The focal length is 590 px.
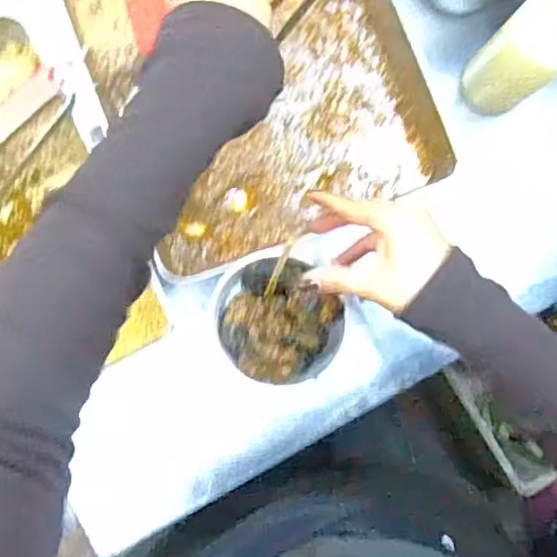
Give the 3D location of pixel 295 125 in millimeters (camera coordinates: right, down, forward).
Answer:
(17, -149, 569)

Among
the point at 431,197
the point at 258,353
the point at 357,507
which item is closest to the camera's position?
the point at 258,353

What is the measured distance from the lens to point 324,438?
58.1 centimetres

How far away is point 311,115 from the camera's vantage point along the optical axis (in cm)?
57.0

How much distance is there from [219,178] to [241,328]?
0.498ft

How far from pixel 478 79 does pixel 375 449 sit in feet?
1.205

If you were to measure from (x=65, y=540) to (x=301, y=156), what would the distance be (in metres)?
0.420

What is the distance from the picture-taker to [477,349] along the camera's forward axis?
0.418 metres

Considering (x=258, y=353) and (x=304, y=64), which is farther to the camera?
(x=304, y=64)

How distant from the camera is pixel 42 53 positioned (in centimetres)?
51.2

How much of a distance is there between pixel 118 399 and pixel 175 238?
6.64 inches

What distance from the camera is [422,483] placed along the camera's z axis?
54.1 centimetres

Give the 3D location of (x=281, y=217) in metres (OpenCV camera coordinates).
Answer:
(0.003, -0.060, 0.574)

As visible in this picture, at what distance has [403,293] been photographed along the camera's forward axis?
0.395 meters

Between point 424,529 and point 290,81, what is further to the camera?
point 290,81

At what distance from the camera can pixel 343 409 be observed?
58.9 cm

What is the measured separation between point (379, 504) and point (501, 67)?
40.9cm

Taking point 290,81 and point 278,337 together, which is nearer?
point 278,337

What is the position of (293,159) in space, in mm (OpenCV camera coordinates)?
(14, -116, 571)

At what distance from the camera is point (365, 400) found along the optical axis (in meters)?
0.589

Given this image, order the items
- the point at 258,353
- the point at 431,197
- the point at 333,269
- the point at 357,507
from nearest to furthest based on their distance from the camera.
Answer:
the point at 333,269
the point at 258,353
the point at 357,507
the point at 431,197

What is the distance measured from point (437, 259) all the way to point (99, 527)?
0.407 meters

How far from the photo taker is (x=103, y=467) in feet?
1.895
